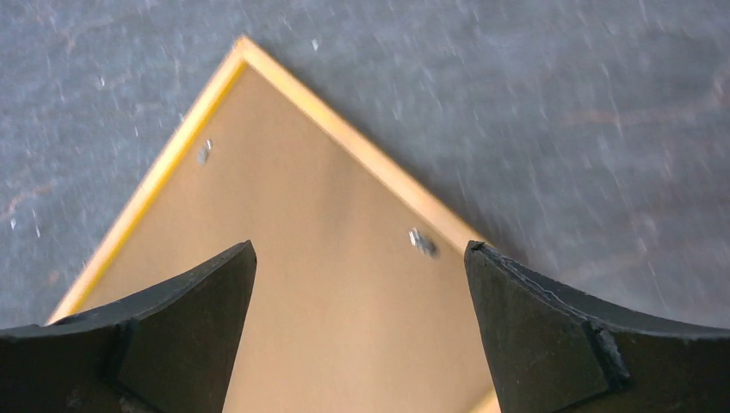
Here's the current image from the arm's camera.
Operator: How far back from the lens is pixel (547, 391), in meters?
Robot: about 0.085 meters
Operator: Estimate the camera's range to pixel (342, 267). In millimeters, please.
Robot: about 285 millimeters
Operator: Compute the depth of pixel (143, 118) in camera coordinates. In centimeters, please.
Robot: about 36.9 centimeters
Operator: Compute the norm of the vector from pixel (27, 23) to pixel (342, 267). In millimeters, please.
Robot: about 494 millimeters
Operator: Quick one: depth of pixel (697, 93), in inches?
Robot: about 8.5 inches
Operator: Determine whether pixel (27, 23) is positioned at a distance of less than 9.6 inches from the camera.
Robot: no
